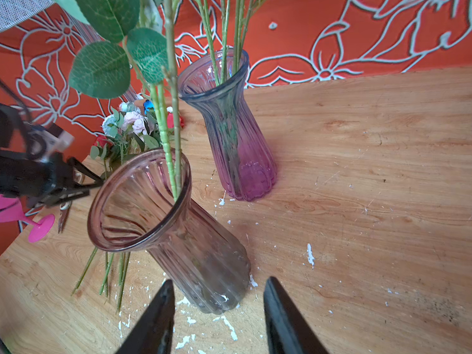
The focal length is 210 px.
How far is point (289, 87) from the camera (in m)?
0.574
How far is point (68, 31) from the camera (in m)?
0.700
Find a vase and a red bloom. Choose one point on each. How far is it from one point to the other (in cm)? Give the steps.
Vase: pixel (245, 164), depth ≈ 34.5 cm
Red bloom: pixel (100, 139), depth ≈ 67.8 cm
Difference in the image plane ≈ 43.3 cm
Depth difference = 67.8 - 34.5 = 33.3 cm
Total distance = sqrt(difference in the image plane^2 + depth difference^2) = sqrt(43.3^2 + 33.3^2) = 54.6 cm
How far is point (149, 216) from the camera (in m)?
0.224
